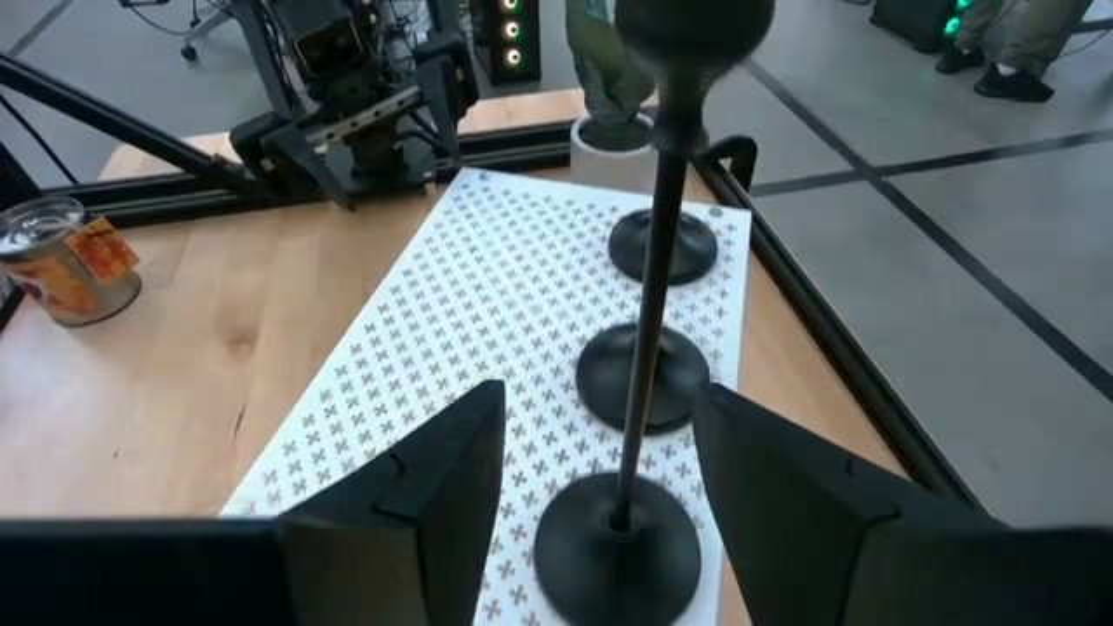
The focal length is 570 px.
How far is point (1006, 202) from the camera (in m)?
1.98
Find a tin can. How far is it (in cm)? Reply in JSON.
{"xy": [79, 298], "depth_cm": 49.3}
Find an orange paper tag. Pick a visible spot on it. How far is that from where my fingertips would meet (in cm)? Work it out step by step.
Where the fingertips would meet: at (609, 407), depth ≈ 10.9 cm
Orange paper tag: at (106, 254), depth ≈ 49.1 cm
Ahead = object depth - fingertip depth = 49.1 - 10.9 = 38.2 cm
Right of the fingertips ≈ -40.4 cm
Down from the fingertips ≈ -6.8 cm
Distance = √(ahead² + right² + down²) = √(38.2² + (-40.4)² + (-6.8)²) = 56.0 cm
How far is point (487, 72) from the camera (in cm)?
260.8
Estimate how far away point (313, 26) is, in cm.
37.6
